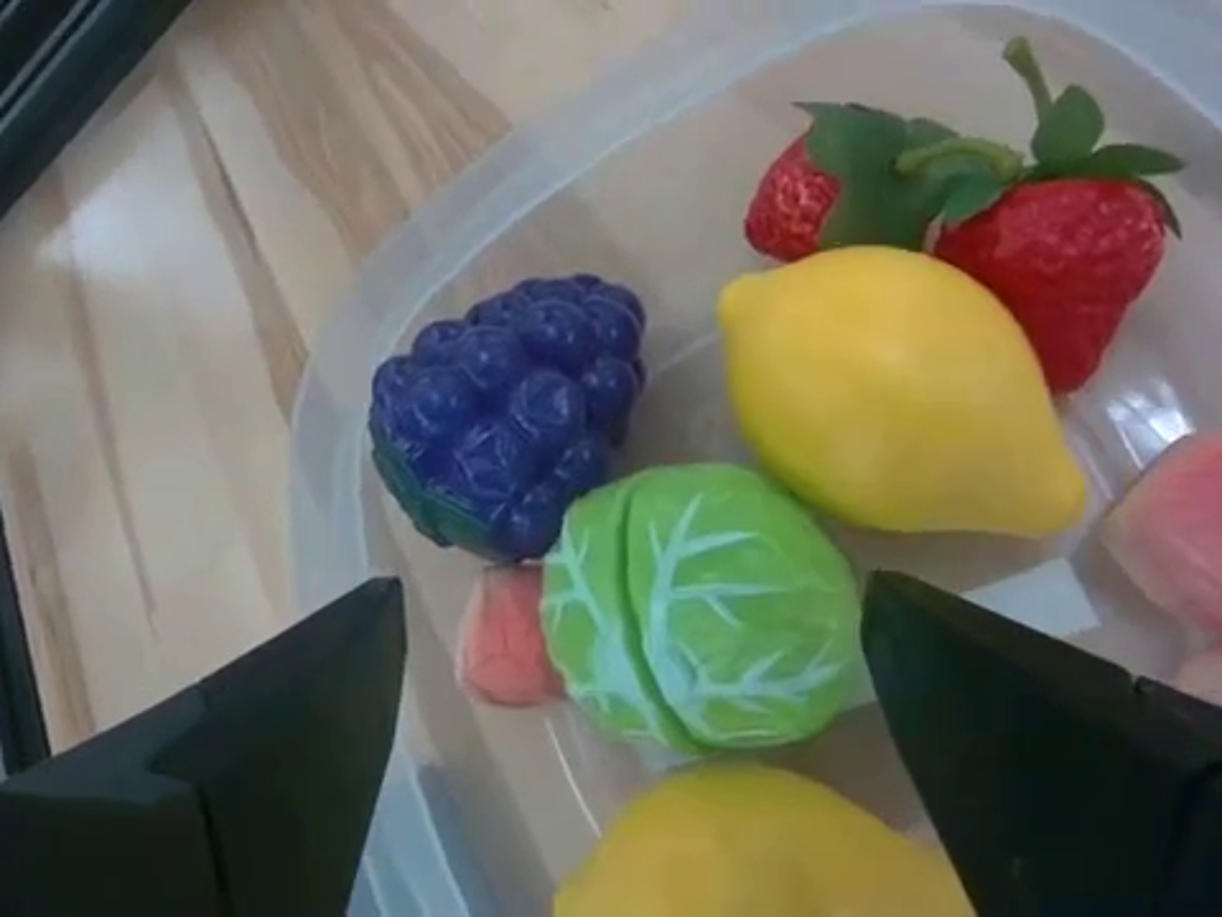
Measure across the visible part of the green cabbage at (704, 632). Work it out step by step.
Actual size ≈ 4.3 cm
Opposite edges: (685, 466), (718, 749)
Size in pixels = sqrt((718 - 685)^2 + (749 - 466)^2) = 285 px
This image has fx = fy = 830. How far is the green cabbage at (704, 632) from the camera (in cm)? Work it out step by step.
Distance from the camera = focal length * actual size / size in pixels = 830 * 4.3 / 285 = 12.5 cm
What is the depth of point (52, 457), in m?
0.286
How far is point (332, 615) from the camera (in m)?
0.092
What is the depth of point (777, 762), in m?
0.152
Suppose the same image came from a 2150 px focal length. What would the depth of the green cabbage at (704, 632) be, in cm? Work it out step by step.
Distance from the camera = focal length * actual size / size in pixels = 2150 * 4.3 / 285 = 32.4 cm
